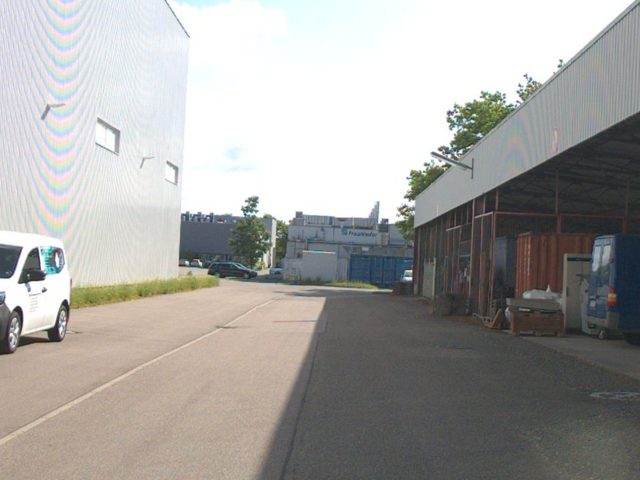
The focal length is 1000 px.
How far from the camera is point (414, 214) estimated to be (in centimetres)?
6055

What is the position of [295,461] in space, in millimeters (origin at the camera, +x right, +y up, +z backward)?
(-197, -1674, -7946)

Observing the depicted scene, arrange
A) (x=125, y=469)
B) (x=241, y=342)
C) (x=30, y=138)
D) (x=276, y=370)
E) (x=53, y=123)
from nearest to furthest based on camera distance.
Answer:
(x=125, y=469), (x=276, y=370), (x=241, y=342), (x=30, y=138), (x=53, y=123)

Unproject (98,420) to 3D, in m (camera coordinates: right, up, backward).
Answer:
(-2.22, -1.72, -10.03)

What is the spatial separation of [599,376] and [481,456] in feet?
23.3

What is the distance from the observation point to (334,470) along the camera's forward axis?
7.59 meters

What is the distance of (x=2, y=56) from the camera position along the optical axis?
28456 millimetres

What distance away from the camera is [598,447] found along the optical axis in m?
8.85

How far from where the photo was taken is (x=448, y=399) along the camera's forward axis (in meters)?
11.9

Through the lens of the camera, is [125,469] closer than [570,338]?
Yes

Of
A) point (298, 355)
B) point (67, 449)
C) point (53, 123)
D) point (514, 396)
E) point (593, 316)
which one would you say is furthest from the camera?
point (53, 123)

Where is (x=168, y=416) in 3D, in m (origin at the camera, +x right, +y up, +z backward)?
(-1.55, -1.73, -10.24)

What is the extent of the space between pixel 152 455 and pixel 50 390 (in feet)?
14.0

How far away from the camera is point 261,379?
1359cm

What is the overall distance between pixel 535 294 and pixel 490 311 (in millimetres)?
3775

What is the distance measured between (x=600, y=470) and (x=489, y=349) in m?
12.0

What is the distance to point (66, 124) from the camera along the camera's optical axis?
116ft

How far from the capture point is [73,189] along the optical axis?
1438 inches

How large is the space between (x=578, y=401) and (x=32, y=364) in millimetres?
7616

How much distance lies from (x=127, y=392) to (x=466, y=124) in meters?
62.8

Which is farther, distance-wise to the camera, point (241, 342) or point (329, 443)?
point (241, 342)

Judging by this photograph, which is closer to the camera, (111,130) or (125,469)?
(125,469)

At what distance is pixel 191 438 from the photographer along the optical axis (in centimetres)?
916
